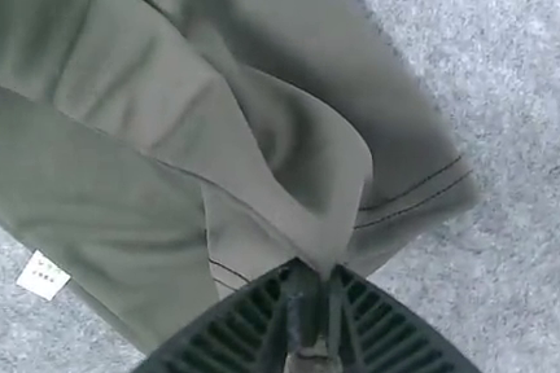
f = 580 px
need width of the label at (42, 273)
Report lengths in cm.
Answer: A grasp on the label at (42, 273) requires a jaw opening of about 1.6 cm.
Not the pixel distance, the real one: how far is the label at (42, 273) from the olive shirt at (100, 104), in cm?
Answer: The distance of the label at (42, 273) from the olive shirt at (100, 104) is about 8.0 cm.
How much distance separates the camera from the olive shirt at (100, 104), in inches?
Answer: The range from the camera to the olive shirt at (100, 104) is 7.5 in.
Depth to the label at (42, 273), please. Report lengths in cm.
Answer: Seen from the camera, the label at (42, 273) lies at a depth of 22.6 cm.
